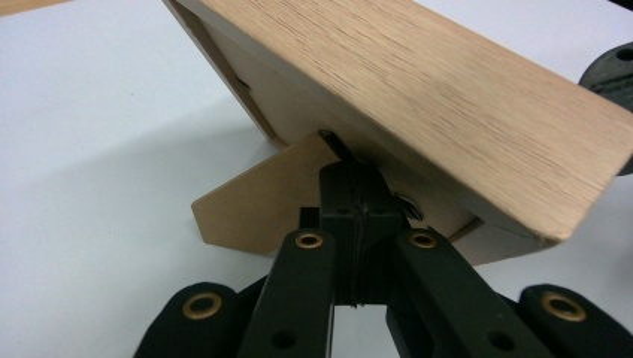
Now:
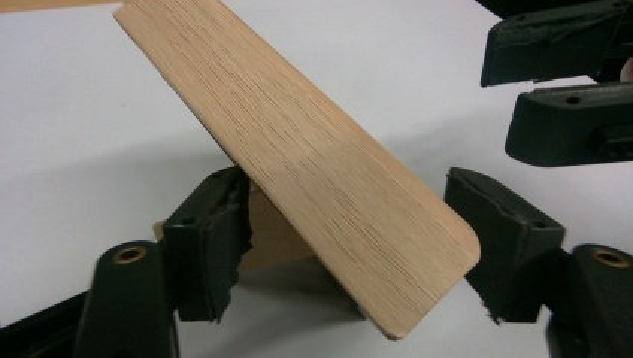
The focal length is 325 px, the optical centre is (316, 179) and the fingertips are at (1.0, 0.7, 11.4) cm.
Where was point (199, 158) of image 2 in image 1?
[222, 135]
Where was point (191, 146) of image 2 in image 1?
[212, 125]
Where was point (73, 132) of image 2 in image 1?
[84, 127]
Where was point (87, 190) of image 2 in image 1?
[111, 184]
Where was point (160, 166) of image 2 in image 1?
[183, 149]
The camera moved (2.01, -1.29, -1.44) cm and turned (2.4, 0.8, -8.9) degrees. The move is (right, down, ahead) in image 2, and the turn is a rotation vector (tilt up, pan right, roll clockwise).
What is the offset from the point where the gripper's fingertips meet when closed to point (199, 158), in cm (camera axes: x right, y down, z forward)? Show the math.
Match in image 1: (222, 135)
Lens distortion: small
Corrected for the turn = (222, 135) rotated by (-2.4, -0.8, 8.9) degrees = (225, 134)
Parallax in x = 225 - 199 = 26 px
Pixels from centre = 225 - 316 = -91 px
Depth = (focal length * move right - pixels from centre * move ahead) / parallax = (325 * 2.01 - (-91) * (-1.44)) / 26 = (653.25 - 131.04) / 26 = 522.21 / 26 = 20.1 cm
Right of the camera = (x - centre x) * depth / focal length = (199 - 316) * 20.1 / 325 = -7.2 cm
Down from the camera = (y - centre y) * depth / focal length = (158 - 179) * 20.1 / 325 = -1.3 cm
Offset = (right, down, depth) - fingertips = (-7.2, -1.3, 20.1) - (1.0, 0.7, 11.4) = (-8.2, -2.0, 8.7) cm
Between the fingers? no
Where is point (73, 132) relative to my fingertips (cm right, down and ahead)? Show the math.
Match in image 1: (84, 127)
Lens distortion: small
Corrected for the turn = (84, 127) rotated by (-2.4, -0.8, 8.9) degrees = (89, 105)
Parallax in y = 105 - 132 = -27 px
Pixels from centre = 105 - 179 = -74 px
Depth = (focal length * move down - pixels from centre * move ahead) / parallax = (325 * (-1.29) - (-74) * (-1.44)) / (-27) = (-419.25 - 106.56) / (-27) = -525.81 / (-27) = 19.5 cm
Right of the camera = (x - centre x) * depth / focal length = (73 - 316) * 19.5 / 325 = -14.6 cm
Down from the camera = (y - centre y) * depth / focal length = (132 - 179) * 19.5 / 325 = -2.8 cm
Offset = (right, down, depth) - fingertips = (-14.6, -2.8, 19.5) - (1.0, 0.7, 11.4) = (-15.6, -3.5, 8.1) cm
Between the fingers? no
